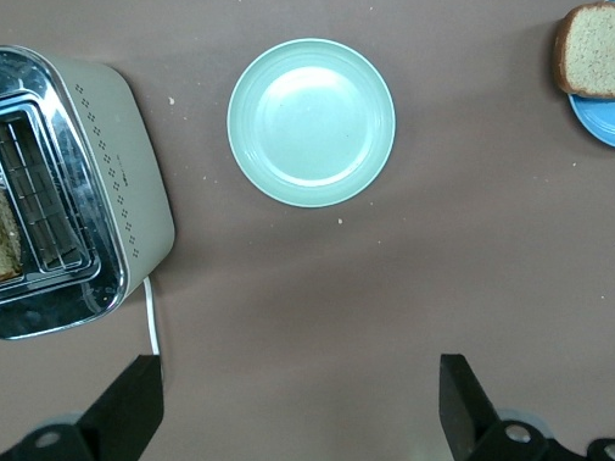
Q: How far are the pincers' tips from the toaster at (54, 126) in mm? Format: JSON
A: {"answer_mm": 337}
Q: Please report the distance between the fingertips and the mint-green plate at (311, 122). [mm] Format: JSON
A: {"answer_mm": 437}
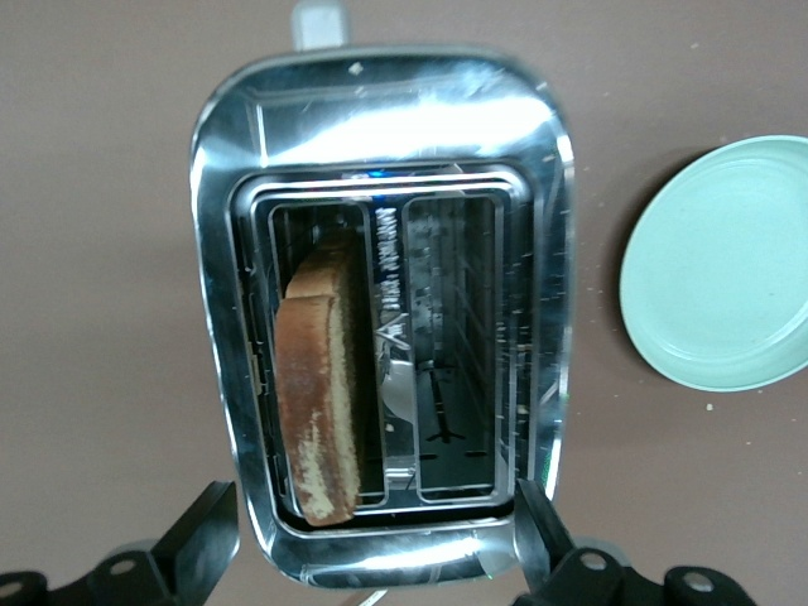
Q: How far are the pincers' tips from the bread slice at (316, 331) in mm? Format: JSON
A: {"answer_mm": 59}
Q: Please report the distance between the fingertips and the toaster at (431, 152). [mm] Format: JSON
A: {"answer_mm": 123}
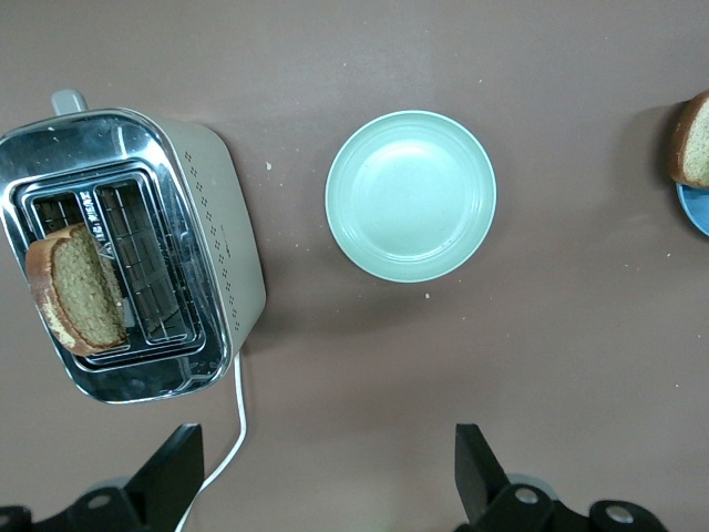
Q: How far are the pincers' tips from the toaster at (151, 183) in mm? Format: JSON
A: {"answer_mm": 266}
Q: Please report the distance between the fingertips and the bread slice at (74, 288). [mm] Format: JSON
A: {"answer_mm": 278}
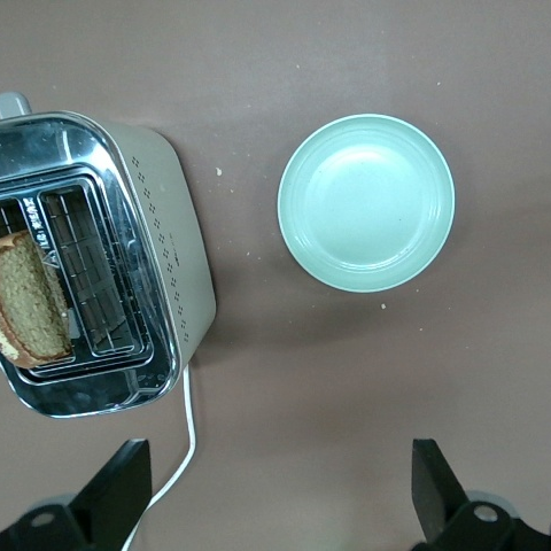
Q: How far are the pincers' tips from the toaster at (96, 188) in mm? Format: JSON
A: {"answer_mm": 266}
Q: Please report the distance between the fingertips and the bread slice at (15, 292). [mm] Format: JSON
A: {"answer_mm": 280}
